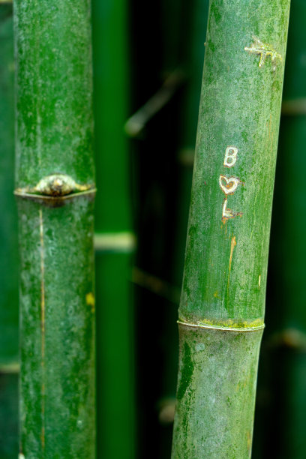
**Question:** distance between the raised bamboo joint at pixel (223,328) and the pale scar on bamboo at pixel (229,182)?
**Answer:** 14.5 centimetres

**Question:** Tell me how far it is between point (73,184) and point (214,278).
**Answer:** 19.8 centimetres

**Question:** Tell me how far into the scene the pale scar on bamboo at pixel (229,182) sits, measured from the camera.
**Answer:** 85.0 centimetres

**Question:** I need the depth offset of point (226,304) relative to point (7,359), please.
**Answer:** -39.6 centimetres

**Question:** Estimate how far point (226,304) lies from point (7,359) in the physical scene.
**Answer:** 50.1 centimetres

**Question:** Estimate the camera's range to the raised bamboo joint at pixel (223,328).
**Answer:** 85.8 centimetres

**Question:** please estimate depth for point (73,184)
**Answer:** 94.2 centimetres

